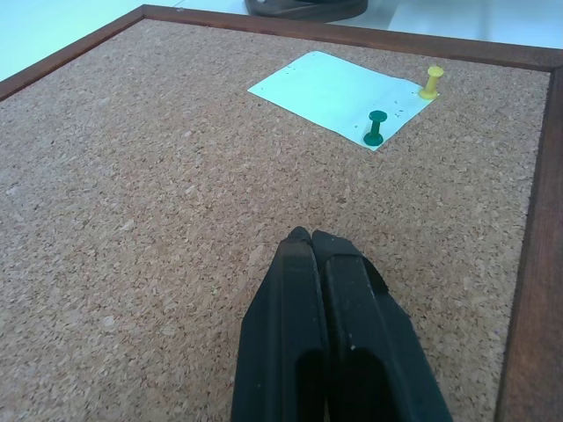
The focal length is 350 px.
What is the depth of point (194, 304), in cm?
9.8
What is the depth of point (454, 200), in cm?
11.2
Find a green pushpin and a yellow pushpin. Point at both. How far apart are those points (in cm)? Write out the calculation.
Green pushpin: at (376, 128), depth: about 13.1 cm
Yellow pushpin: at (430, 82), depth: about 14.5 cm
Offset across the image: about 3.6 cm
Depth offset = 14.5 - 13.1 = 1.4 cm
Straight-line distance = sqrt(offset across the image^2 + depth offset^2) = sqrt(3.6^2 + 1.4^2) = 3.9 cm
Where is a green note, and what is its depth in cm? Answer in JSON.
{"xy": [339, 85], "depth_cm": 16.3}
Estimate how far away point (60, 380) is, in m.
0.09
